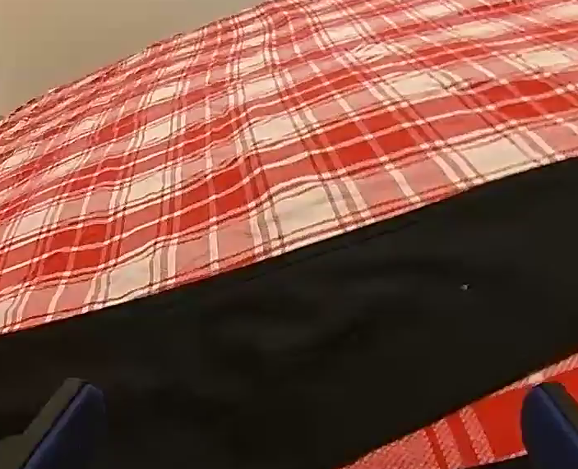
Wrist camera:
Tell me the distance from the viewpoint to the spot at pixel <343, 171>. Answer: 43.0 cm
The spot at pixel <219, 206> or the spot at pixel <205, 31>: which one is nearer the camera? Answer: The spot at pixel <219, 206>
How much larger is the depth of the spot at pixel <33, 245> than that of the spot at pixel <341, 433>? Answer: 30.3 cm
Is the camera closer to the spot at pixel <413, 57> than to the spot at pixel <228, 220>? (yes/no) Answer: No
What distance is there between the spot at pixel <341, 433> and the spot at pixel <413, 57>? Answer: 49.9 cm
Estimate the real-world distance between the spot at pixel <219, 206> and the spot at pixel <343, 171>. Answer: 12.0 cm
